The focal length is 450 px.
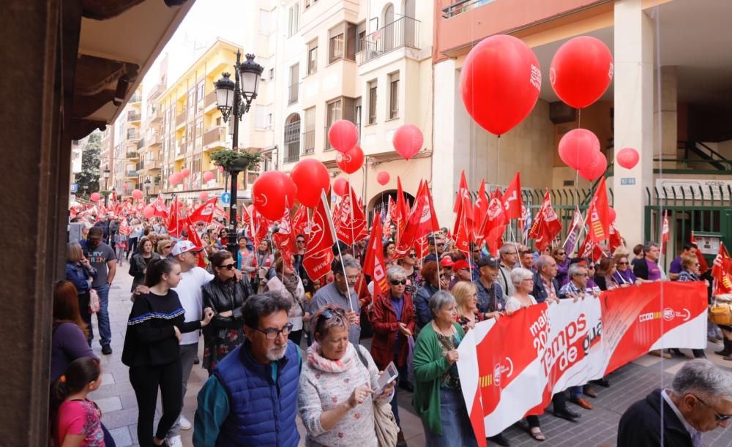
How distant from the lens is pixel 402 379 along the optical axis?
6008 mm

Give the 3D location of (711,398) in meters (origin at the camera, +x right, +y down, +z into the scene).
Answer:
(1.73, 0.87, 2.25)

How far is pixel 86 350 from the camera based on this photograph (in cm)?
334

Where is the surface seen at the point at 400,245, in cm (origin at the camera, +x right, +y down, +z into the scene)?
(58, 38, 773)

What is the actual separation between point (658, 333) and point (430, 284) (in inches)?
165

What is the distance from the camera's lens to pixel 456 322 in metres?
4.05

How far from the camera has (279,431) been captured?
247cm

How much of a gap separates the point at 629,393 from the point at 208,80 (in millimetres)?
42462

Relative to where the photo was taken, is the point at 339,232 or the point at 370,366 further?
the point at 339,232

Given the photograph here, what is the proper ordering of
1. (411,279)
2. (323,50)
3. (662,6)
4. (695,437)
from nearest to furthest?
1. (695,437)
2. (411,279)
3. (662,6)
4. (323,50)

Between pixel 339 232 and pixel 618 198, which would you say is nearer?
pixel 339 232

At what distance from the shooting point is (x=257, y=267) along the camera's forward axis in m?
8.75

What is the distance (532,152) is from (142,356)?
19690 mm

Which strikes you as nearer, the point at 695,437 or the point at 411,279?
the point at 695,437

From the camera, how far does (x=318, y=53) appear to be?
24641mm

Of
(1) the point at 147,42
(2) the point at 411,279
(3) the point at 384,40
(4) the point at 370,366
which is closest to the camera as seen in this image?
(4) the point at 370,366

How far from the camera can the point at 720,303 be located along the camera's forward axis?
291 inches

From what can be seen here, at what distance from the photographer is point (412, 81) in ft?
62.6

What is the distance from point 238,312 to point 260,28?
33418 millimetres

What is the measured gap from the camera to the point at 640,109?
1195cm

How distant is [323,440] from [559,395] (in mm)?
3618

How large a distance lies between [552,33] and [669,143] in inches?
225

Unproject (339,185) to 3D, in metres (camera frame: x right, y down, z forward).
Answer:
(-1.11, -1.58, 18.64)
